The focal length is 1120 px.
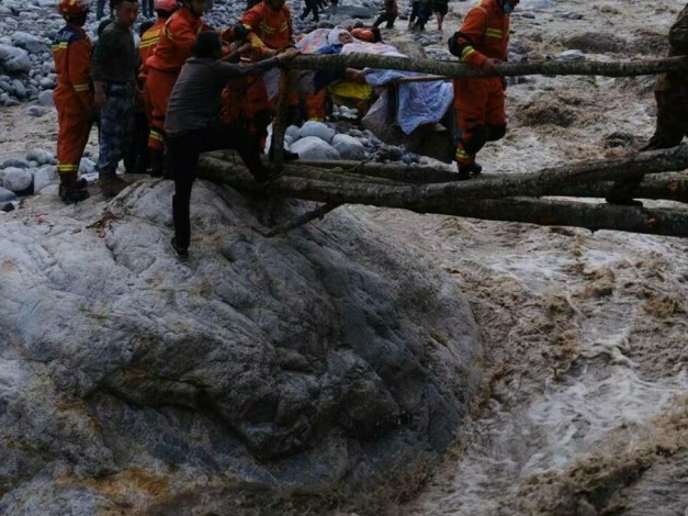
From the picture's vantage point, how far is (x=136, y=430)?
223 inches

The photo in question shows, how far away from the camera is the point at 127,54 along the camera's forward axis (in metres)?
6.76

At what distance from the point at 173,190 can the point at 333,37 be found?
186 inches

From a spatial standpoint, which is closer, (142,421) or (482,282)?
(142,421)

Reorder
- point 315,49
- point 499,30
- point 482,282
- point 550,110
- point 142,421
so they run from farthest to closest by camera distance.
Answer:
point 550,110
point 315,49
point 482,282
point 499,30
point 142,421

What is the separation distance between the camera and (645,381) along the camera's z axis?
699cm

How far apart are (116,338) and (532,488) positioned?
231 centimetres

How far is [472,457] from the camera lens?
6.31m

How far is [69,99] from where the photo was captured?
699cm

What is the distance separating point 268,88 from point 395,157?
13.3ft

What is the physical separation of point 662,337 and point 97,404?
12.6 ft

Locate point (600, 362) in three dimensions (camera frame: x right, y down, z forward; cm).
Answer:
(166, 68, 722)

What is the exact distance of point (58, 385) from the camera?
5684 millimetres

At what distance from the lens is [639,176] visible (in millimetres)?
5405

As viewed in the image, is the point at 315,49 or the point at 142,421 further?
the point at 315,49

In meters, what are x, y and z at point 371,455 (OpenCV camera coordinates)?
(0.15, 1.06, 6.08)

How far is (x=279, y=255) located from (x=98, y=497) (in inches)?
67.4

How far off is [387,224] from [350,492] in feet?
12.5

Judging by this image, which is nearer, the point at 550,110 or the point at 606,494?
the point at 606,494

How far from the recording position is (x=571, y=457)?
245 inches

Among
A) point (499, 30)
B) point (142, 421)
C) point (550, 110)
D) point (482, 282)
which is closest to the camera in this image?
point (142, 421)

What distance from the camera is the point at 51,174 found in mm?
9814

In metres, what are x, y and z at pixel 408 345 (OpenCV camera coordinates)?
(0.38, 0.51, 6.59)
